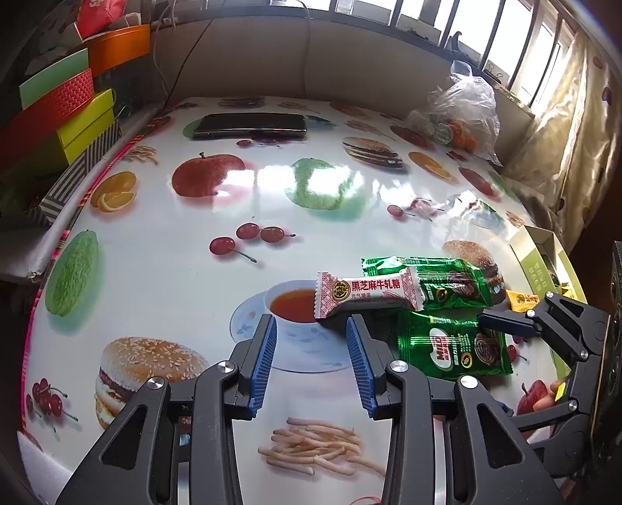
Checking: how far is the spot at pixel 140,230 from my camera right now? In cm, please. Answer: It's 17.4 centimetres away.
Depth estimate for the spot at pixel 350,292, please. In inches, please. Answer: Its depth is about 6.0 inches.
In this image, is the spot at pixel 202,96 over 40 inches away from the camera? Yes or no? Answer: no
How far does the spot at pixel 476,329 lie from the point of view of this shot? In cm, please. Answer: 15.3 centimetres from the camera.
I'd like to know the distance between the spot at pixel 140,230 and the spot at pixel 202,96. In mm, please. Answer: Close to 396 millimetres.
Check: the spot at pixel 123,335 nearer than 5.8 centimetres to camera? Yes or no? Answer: no
